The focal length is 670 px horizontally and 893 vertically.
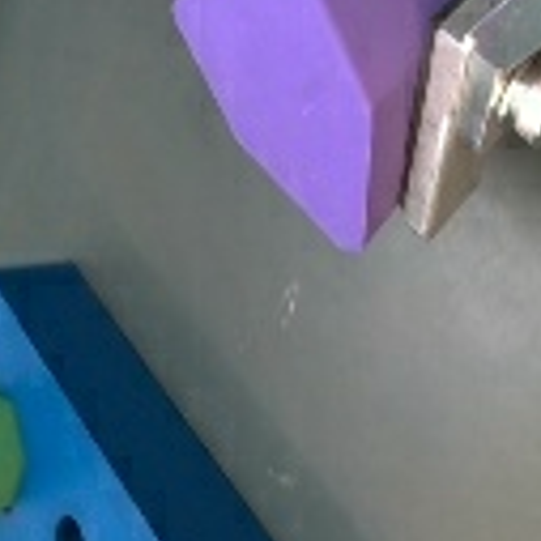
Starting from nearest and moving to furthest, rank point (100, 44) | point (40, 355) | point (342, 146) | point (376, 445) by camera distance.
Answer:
point (342, 146) < point (376, 445) < point (40, 355) < point (100, 44)

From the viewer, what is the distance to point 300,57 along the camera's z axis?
5.01 inches

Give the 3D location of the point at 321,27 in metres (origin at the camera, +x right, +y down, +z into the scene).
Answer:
(0.009, -0.032, 0.117)

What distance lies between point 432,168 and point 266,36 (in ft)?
0.127

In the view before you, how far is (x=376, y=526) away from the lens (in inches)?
10.24

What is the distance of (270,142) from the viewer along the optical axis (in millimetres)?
156

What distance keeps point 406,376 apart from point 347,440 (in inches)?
1.30

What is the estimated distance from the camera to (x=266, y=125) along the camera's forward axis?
15.4cm

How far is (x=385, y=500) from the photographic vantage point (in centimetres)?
25.7

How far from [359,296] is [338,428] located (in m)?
0.041

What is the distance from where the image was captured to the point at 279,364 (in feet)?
0.923

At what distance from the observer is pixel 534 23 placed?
0.107 m

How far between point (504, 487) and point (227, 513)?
0.113m

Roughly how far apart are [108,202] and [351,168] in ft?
0.726

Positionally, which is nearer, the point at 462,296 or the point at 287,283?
the point at 462,296

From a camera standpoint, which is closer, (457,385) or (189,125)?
(457,385)

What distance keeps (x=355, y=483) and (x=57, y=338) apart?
14.0cm

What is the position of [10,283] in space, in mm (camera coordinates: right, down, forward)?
(-119, 4, 310)

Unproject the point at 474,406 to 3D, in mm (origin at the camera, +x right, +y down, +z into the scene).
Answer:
(72, 36, 236)

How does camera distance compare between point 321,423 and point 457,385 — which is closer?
point 457,385

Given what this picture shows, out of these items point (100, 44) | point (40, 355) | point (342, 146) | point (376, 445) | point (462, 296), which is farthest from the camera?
point (100, 44)

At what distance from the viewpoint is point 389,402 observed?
254mm

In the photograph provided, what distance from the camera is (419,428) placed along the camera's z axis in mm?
248
